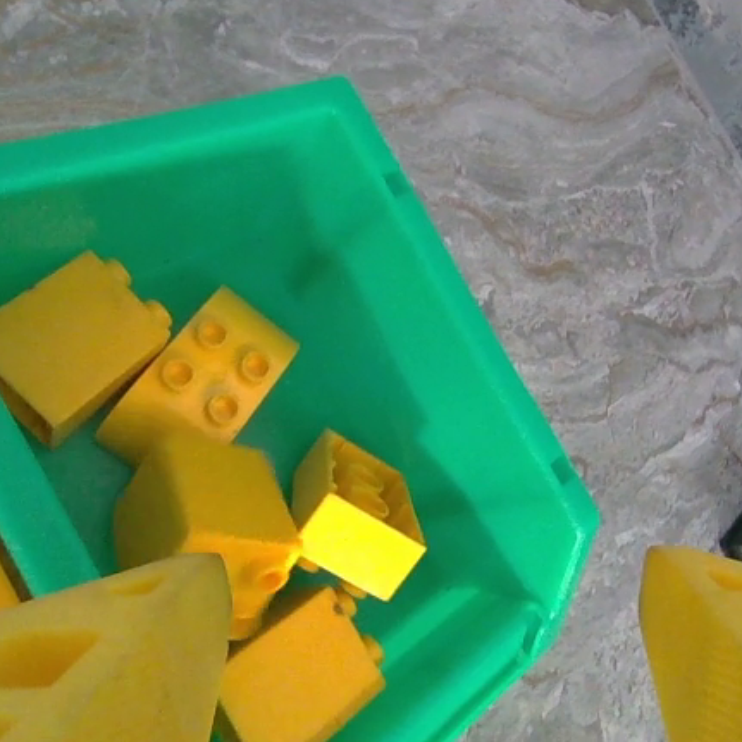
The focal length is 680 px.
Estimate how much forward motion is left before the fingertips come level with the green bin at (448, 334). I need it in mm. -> 96 millimeters.
